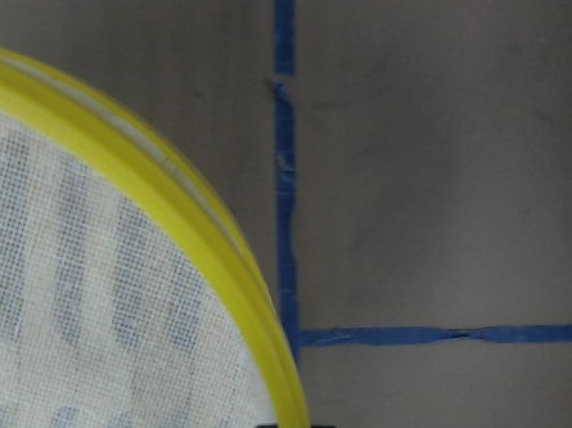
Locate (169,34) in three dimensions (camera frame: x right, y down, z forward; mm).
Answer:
(-56, -86, 289)

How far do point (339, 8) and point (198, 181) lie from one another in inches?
6.93

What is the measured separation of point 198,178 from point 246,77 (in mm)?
149

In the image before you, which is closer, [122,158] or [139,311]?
[122,158]

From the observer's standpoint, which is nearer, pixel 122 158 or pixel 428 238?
pixel 122 158

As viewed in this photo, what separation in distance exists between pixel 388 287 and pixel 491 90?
0.109 m

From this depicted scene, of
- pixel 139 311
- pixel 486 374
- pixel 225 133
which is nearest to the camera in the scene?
pixel 139 311

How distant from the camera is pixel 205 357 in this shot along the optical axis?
0.158 m

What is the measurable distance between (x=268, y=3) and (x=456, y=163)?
0.399ft

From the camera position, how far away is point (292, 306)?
0.307 metres

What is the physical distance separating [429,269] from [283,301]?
77mm

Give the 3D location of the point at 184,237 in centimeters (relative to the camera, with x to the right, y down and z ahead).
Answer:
(-2.1, 0.5, 12.5)

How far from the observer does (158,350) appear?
158mm

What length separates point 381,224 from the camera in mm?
307

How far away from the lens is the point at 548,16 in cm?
30.3

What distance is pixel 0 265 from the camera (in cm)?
15.1

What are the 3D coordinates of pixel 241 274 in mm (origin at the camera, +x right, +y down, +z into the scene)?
(-10, 13, 130)

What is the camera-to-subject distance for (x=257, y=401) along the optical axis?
157 mm

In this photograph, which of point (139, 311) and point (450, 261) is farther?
point (450, 261)

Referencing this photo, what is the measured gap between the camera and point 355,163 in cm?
30.3

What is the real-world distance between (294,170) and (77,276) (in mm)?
163

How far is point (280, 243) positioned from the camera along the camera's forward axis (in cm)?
30.4

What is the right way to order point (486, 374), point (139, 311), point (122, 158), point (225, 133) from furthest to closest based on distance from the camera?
point (486, 374) > point (225, 133) > point (139, 311) > point (122, 158)
